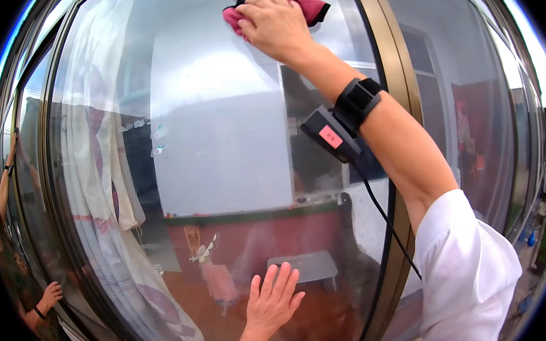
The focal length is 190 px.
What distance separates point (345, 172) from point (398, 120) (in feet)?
5.265

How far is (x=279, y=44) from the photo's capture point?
0.618 feet

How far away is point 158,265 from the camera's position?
0.937 ft

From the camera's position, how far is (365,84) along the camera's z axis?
0.164 meters

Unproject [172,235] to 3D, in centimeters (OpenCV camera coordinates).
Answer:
(-116.9, 76.3, 190.5)

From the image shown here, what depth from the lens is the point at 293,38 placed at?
0.186 m

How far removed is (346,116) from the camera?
7.44 inches

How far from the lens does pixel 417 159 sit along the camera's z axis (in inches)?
5.76

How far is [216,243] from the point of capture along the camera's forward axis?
28.0cm

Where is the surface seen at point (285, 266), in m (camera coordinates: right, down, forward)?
(0.020, 0.154, 0.279)

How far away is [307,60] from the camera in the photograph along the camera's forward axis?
0.181 meters

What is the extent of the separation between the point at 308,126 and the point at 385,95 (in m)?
0.092

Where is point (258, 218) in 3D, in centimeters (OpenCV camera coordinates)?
(-10.9, 36.5, 142.7)

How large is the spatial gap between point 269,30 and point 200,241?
1.792 metres

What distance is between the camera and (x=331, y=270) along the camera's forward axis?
134.1 cm
